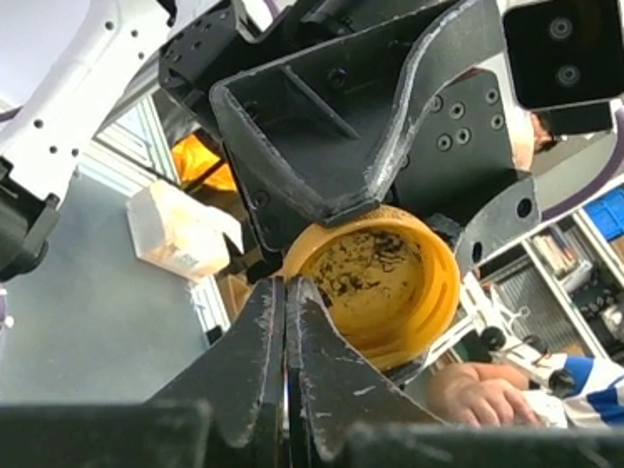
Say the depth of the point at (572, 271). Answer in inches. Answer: roughly 136 in
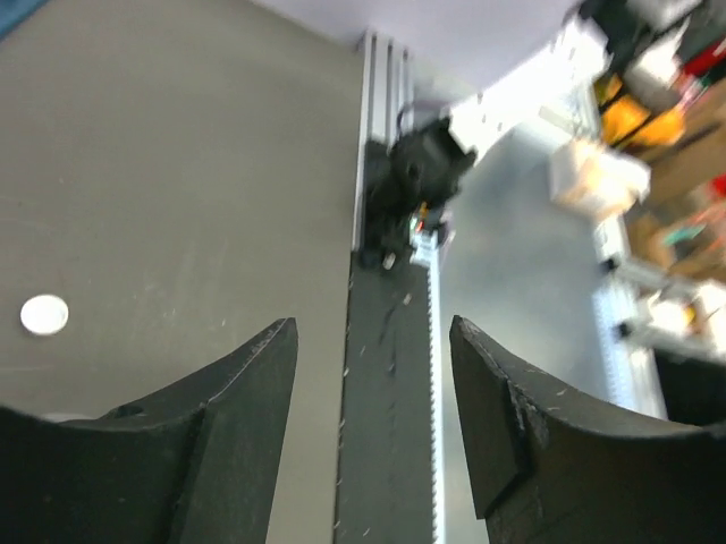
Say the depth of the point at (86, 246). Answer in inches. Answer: roughly 16 in
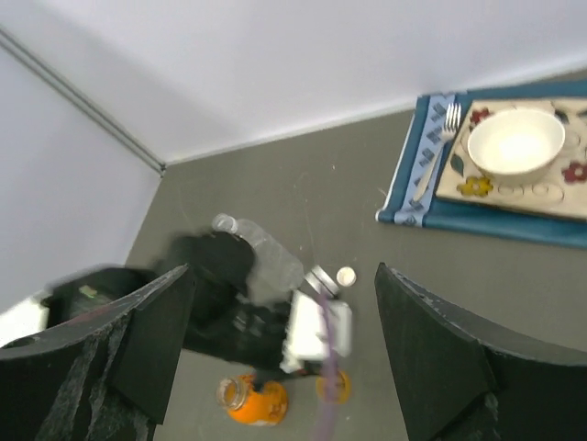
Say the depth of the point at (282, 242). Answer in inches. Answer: roughly 28 in
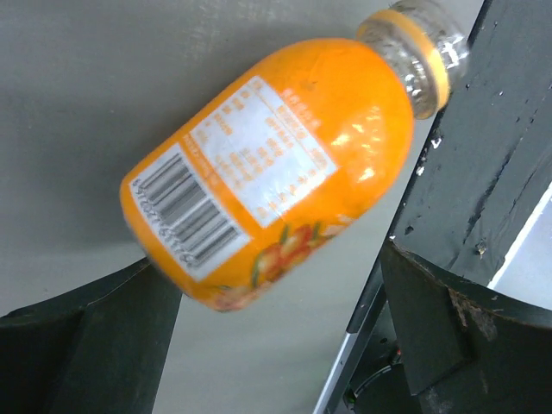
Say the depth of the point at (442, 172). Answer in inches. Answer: roughly 8 in
